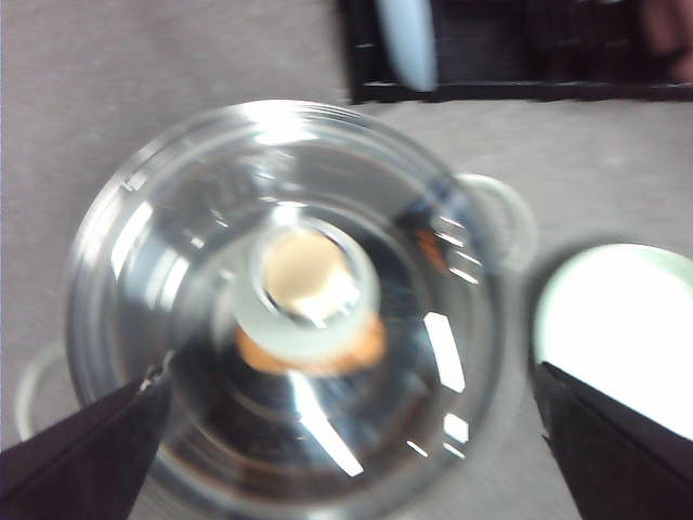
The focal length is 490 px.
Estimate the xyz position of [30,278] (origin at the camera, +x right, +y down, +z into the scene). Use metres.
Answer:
(-0.259, 0.016, 0.389)

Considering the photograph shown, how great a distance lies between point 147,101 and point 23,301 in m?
0.199

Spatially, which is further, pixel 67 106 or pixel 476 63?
pixel 476 63

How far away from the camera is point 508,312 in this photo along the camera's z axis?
29.0cm

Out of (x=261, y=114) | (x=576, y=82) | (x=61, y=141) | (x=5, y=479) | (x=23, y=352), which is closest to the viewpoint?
(x=5, y=479)

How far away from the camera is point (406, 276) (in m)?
0.385

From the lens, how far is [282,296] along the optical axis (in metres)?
0.217

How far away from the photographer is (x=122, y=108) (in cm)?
44.1

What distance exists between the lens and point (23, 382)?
0.368 m

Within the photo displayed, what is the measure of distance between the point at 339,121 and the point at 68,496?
262mm

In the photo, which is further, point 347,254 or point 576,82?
point 576,82

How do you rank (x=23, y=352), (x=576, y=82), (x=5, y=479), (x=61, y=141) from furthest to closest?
(x=576, y=82), (x=61, y=141), (x=23, y=352), (x=5, y=479)

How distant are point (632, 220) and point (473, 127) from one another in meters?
0.178

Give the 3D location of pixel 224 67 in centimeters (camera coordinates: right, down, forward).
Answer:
(-12.9, -18.2, 46.8)

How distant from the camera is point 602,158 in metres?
0.496

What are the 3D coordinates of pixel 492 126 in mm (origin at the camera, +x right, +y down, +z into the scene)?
(131, -132, 490)

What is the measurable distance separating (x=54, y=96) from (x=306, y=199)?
10.49 inches

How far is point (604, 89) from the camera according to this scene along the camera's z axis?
503 millimetres

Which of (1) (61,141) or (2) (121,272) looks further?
(1) (61,141)

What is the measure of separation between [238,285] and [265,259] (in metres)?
0.030

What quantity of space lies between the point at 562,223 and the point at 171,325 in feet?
1.165

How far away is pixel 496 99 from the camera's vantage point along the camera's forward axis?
500 mm

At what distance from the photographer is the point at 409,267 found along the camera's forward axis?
383 millimetres
